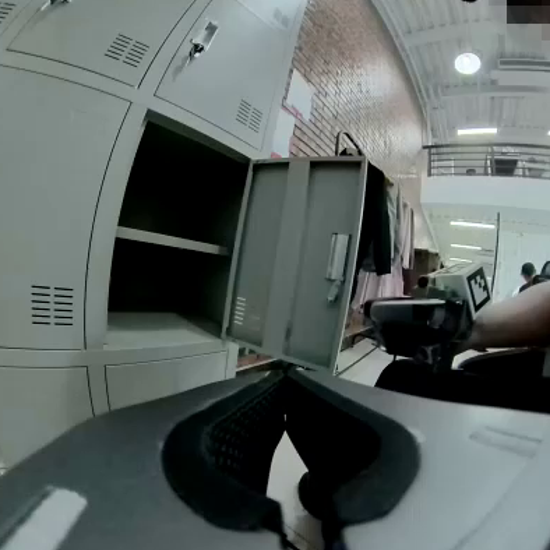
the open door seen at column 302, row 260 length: 43.3 centimeters
